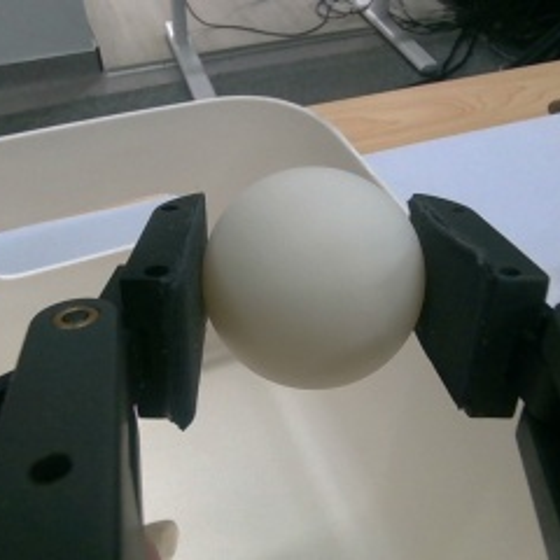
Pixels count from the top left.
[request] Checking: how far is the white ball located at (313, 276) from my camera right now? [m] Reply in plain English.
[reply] About 0.097 meters.
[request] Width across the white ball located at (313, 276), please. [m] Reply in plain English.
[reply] Around 0.044 meters, I'd say.
